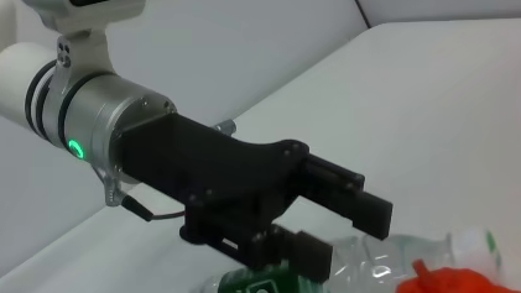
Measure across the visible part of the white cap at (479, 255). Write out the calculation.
Real span ≈ 2.2 cm
Opposite edges: (455, 261), (499, 252)
Span in pixels = √((499 − 455)² + (261 − 252)²) = 45 px
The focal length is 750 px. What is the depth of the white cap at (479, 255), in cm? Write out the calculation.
Distance = focal length × real span / span in pixels = 750 × 2.2 / 45 = 36.7 cm
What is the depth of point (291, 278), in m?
0.403
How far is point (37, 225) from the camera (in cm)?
87.7
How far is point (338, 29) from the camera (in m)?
0.984
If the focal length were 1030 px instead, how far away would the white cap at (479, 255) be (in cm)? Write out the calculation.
Distance = focal length × real span / span in pixels = 1030 × 2.2 / 45 = 50.4 cm
